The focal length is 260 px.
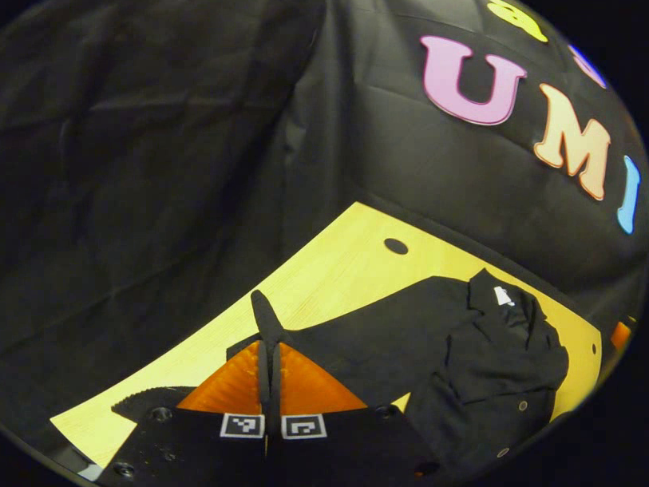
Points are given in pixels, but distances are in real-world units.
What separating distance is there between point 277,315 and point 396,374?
0.514 ft

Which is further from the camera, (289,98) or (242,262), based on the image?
(242,262)

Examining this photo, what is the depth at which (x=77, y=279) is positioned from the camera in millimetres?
258

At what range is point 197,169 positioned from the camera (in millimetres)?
441

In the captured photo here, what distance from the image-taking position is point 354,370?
0.777 feet

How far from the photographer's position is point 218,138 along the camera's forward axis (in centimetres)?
45.2

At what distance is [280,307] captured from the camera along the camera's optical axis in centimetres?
27.4

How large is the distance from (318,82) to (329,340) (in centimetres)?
81.8

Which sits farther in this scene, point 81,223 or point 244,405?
point 81,223

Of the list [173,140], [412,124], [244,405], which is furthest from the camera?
[412,124]

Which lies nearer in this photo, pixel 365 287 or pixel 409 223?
pixel 365 287

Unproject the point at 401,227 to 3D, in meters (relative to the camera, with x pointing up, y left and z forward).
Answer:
(0.040, -0.173, 0.548)

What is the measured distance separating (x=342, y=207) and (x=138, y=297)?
2.240 ft

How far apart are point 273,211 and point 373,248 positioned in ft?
1.617

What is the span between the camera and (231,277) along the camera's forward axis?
749mm

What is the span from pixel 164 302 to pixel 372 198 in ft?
2.230

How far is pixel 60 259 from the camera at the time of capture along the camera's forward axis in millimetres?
218

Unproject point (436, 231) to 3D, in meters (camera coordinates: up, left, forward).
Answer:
(0.039, -0.348, 0.728)

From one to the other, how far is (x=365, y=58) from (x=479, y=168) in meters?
0.498

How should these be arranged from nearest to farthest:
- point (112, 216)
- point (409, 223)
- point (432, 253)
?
point (112, 216) → point (432, 253) → point (409, 223)

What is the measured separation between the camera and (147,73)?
8.49 inches

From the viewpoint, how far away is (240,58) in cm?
37.0

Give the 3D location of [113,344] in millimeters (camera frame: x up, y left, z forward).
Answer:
(-265, 441, 367)
